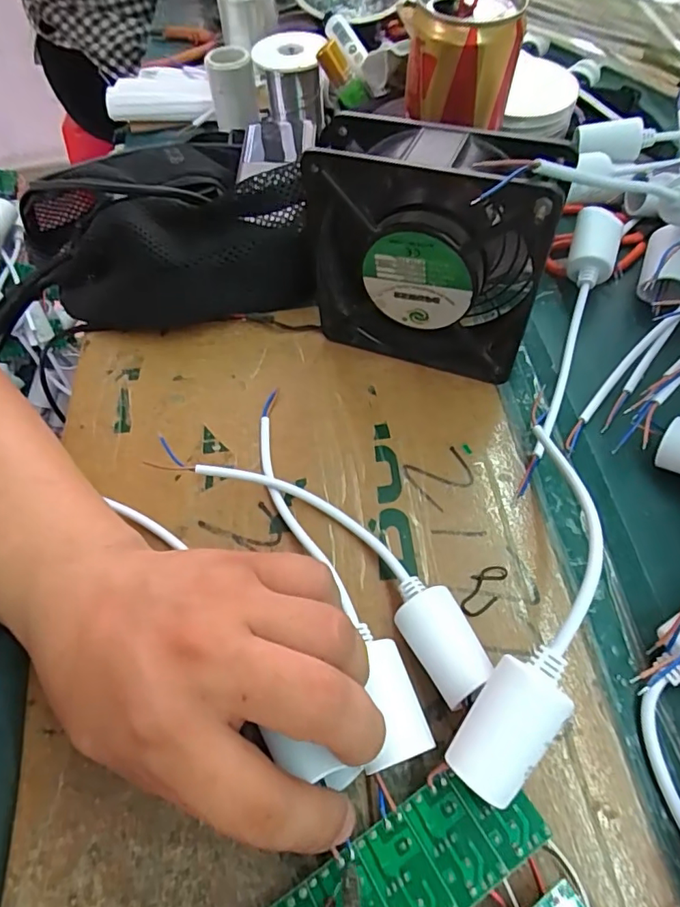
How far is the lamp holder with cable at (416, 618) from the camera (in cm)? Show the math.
Endpoints: (162, 439), (466, 699)
True span ≈ 19.2 cm
Apparent span = √((466 − 162)² + (699 − 439)²) = 400 px
Focal length ≈ 520 px
Distance = focal length × true span ÷ apparent span = 520 × 19.2 ÷ 400 = 25.0 cm
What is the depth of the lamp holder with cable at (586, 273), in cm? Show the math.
Endpoints: (597, 207), (524, 493)
True span ≈ 17.4 cm
Apparent span = √((597 − 524)² + (493 − 207)²) = 295 px
Distance = focal length × true span ÷ apparent span = 520 × 17.4 ÷ 295 = 30.7 cm
